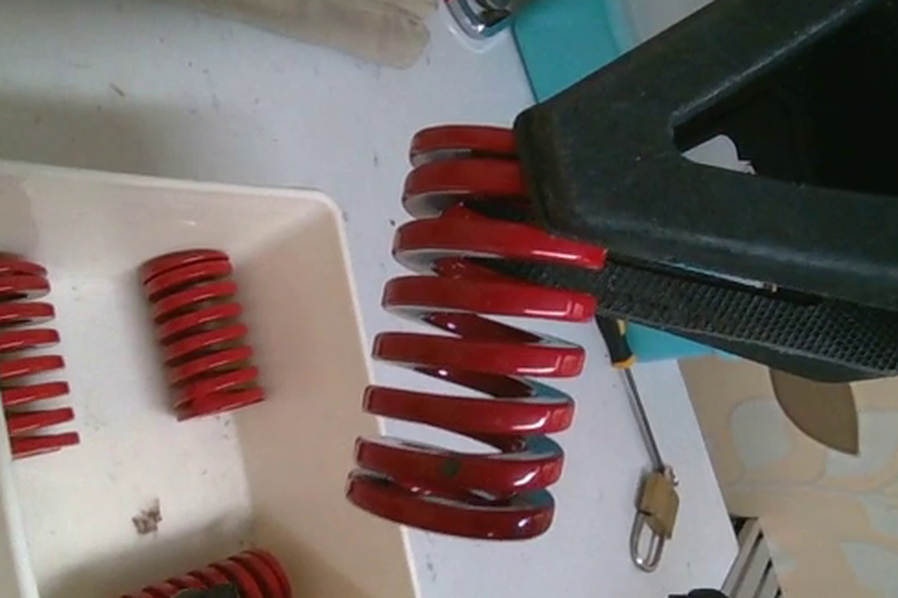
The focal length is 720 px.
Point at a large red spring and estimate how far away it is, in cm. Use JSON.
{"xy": [466, 199], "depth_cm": 8.5}
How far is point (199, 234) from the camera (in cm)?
22.4
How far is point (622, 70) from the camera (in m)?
0.078
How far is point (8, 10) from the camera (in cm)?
23.2
